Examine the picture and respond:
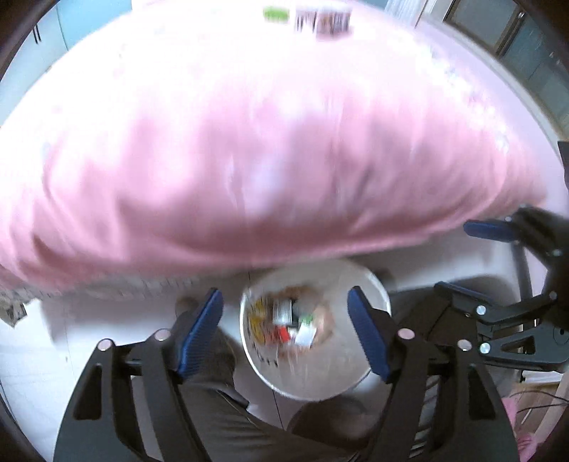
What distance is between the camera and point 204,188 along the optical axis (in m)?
0.133

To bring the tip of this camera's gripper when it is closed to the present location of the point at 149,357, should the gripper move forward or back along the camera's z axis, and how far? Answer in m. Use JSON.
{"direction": "back", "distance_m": 0.072}

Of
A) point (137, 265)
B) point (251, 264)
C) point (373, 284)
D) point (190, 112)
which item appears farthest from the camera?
point (373, 284)

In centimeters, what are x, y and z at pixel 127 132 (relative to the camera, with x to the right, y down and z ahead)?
(-11.4, -7.4, 11.2)

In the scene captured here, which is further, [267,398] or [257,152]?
[267,398]

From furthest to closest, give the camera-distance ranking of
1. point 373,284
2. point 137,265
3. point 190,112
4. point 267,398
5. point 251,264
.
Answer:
1. point 267,398
2. point 373,284
3. point 251,264
4. point 137,265
5. point 190,112

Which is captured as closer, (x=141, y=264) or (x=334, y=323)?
(x=141, y=264)

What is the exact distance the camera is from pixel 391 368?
0.061m

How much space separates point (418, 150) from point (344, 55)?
0.418 feet

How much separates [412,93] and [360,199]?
13.1cm

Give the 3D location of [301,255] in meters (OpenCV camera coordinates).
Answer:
(0.015, 0.021, 0.229)

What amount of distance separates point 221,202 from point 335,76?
13.8 centimetres

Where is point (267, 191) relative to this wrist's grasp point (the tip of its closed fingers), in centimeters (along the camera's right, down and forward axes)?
(-1.3, -6.6, 1.7)

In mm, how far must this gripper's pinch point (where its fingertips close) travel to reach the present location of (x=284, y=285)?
325

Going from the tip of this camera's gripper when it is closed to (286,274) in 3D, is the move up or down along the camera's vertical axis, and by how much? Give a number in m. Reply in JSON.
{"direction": "down", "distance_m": 0.032}

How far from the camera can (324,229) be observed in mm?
192

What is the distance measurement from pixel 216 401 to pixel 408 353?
246 millimetres

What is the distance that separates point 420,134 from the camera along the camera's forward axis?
15.2 centimetres

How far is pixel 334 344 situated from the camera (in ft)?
1.579

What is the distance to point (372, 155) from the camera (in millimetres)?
152

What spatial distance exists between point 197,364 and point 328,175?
0.144 meters

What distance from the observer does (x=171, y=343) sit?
0.227ft

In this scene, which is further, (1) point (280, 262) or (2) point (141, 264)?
(1) point (280, 262)

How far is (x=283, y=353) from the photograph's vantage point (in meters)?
0.505

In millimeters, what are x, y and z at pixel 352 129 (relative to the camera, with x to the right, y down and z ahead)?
(48, -78, 142)

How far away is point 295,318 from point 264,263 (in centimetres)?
38.8

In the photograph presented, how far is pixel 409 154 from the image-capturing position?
15.7cm
